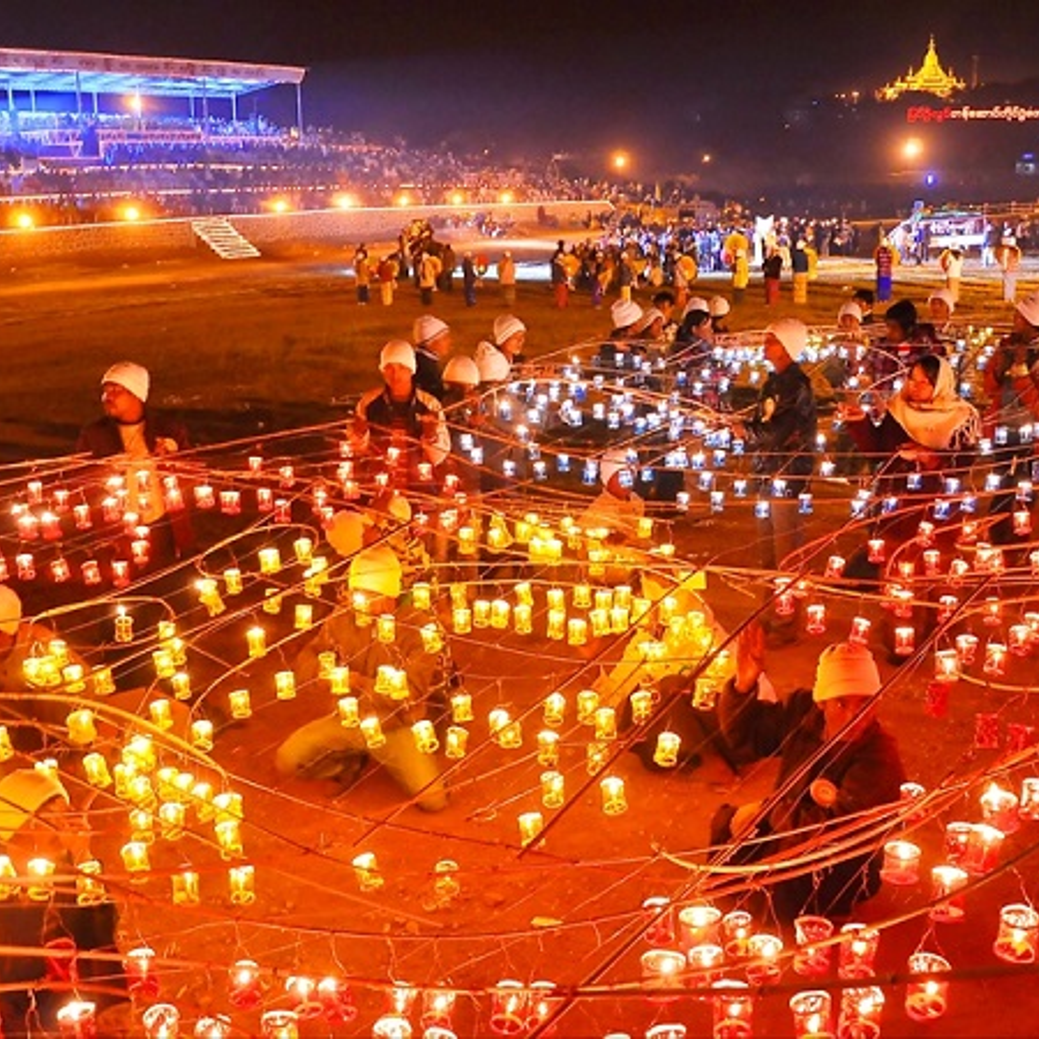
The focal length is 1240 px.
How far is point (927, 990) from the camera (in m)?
4.03
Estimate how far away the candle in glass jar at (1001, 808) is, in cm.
453.1
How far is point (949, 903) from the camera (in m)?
4.13
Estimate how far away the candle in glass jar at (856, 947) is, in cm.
408.2
